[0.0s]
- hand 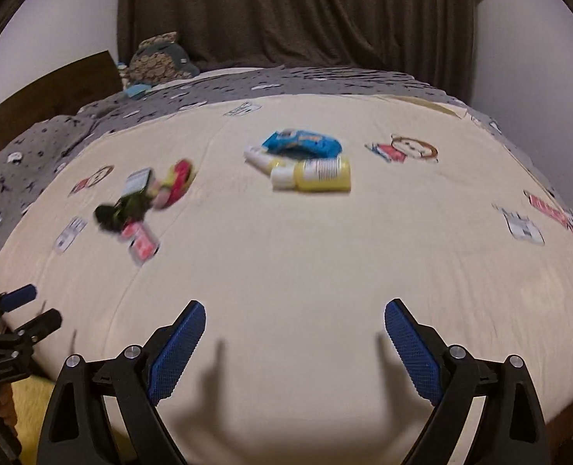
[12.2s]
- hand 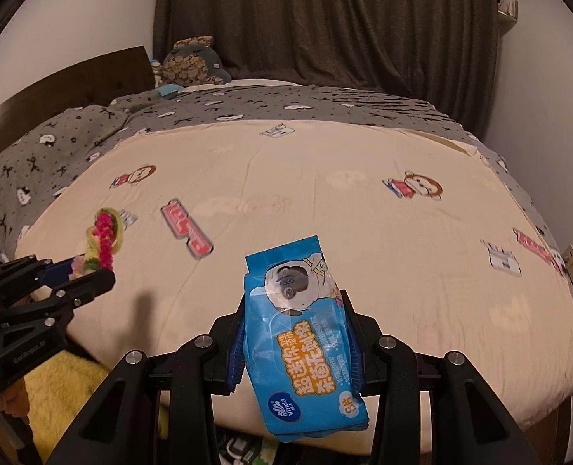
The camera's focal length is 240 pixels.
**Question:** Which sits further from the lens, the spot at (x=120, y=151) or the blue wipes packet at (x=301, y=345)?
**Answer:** the spot at (x=120, y=151)

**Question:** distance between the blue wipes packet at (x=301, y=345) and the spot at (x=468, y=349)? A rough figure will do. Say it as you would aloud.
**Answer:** one hundred ninety-nine millimetres

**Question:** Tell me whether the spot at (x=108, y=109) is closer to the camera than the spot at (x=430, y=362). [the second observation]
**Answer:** no

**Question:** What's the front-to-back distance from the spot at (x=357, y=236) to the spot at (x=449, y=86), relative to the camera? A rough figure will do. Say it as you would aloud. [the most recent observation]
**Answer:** eight hundred seventeen millimetres

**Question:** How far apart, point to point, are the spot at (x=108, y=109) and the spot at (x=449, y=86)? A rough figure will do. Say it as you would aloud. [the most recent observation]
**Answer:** one thousand nine hundred eighty-two millimetres

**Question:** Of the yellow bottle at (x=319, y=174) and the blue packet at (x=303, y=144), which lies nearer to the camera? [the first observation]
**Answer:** the yellow bottle

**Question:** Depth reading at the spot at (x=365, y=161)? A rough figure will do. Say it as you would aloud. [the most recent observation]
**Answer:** four hundred thirty millimetres

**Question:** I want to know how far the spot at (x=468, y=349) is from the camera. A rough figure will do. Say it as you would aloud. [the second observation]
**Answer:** one hundred sixty millimetres

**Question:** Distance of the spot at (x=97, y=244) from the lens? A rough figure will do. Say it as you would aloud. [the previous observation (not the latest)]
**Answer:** two hundred fourteen millimetres

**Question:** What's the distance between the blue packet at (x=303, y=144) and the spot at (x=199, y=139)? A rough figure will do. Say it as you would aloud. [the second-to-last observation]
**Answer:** two hundred nine millimetres

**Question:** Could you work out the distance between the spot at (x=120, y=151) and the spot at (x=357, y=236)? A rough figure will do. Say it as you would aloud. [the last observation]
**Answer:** seven hundred twenty-nine millimetres

